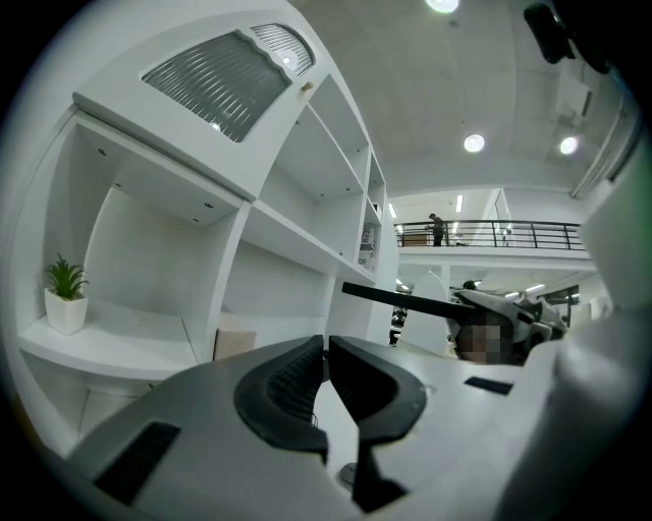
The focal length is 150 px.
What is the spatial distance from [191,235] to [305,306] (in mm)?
562

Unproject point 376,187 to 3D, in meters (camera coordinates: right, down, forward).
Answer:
(0.325, -0.477, 0.913)

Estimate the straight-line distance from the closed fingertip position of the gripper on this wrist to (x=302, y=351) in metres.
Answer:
0.034

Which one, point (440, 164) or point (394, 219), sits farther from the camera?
point (394, 219)

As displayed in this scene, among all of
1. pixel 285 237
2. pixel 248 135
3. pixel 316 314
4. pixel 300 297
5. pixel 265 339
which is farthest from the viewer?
pixel 316 314

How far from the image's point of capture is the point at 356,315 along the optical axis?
0.774 metres

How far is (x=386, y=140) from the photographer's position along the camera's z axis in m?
3.707

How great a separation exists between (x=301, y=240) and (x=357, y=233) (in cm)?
27.7

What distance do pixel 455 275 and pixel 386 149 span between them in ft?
14.511

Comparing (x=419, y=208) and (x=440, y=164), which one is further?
(x=419, y=208)

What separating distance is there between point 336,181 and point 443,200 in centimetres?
595.0

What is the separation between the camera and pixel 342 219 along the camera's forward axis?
60.9cm

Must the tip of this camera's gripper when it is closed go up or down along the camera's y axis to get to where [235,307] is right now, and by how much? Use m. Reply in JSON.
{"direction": "down", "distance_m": 0.098}

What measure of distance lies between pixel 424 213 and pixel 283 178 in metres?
5.789

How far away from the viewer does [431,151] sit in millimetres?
3488

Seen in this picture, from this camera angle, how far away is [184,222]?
0.290 meters

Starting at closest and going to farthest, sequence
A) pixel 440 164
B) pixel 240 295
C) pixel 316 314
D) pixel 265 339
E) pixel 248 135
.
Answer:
pixel 248 135, pixel 240 295, pixel 265 339, pixel 316 314, pixel 440 164

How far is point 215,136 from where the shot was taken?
140 millimetres

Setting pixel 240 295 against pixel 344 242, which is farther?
pixel 344 242

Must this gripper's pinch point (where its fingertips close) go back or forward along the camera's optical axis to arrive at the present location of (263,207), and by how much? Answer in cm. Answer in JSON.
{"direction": "forward", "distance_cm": 12.2}

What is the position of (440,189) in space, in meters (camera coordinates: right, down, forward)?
(4.144, -2.596, 4.520)

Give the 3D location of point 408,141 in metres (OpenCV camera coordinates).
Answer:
(2.400, -3.509, 3.523)

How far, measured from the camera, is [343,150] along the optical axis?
71.4cm

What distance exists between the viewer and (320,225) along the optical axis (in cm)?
66.6

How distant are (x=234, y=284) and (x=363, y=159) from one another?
76.4 centimetres

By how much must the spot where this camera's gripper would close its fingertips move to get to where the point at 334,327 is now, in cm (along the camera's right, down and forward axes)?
(4.0, 31.6, 70.7)

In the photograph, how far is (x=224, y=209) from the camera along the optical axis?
20.1 centimetres
